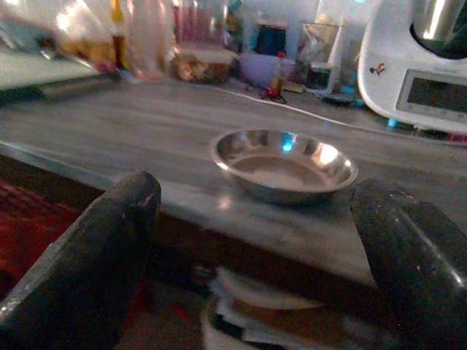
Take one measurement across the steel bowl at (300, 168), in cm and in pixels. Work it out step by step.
Actual span ≈ 12.0 cm
Opposite edges: (213, 161), (357, 174)
Span in pixels = √((357 - 213)² + (174 - 161)²) = 145 px
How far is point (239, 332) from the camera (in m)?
0.596
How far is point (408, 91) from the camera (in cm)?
49.0
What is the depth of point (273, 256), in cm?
19.3
